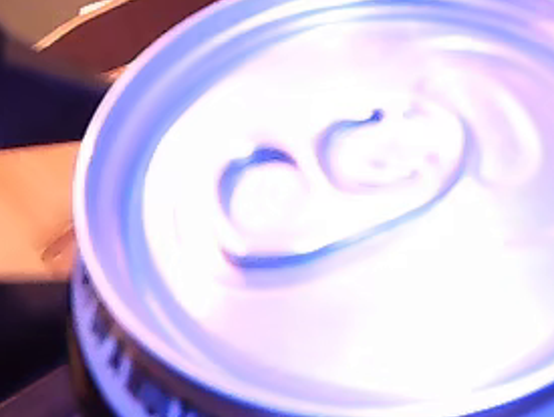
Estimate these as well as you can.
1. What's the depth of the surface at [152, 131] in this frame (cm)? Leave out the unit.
9.0
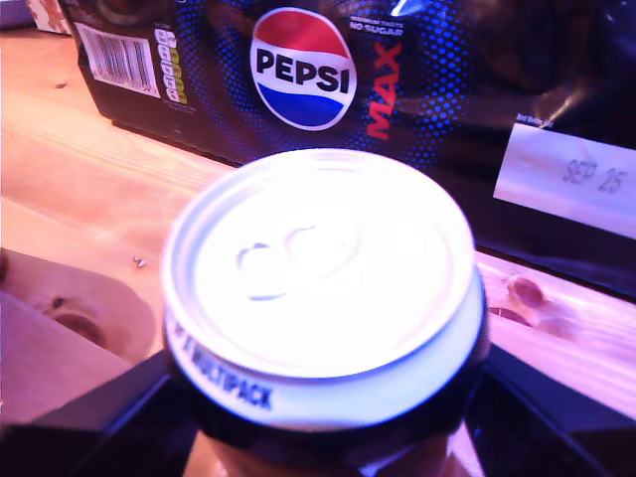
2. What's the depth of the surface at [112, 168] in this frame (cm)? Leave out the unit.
29.2
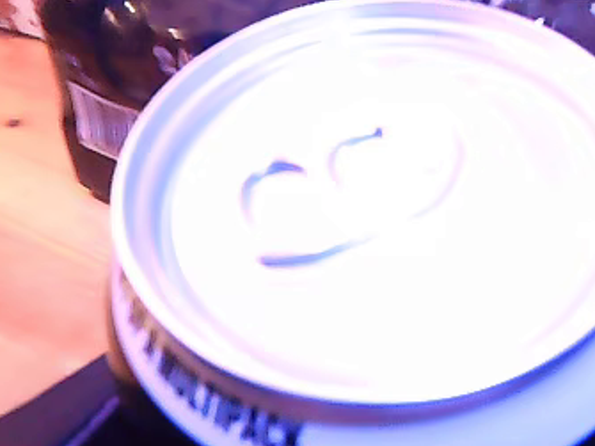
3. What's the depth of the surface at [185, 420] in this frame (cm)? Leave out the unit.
7.6
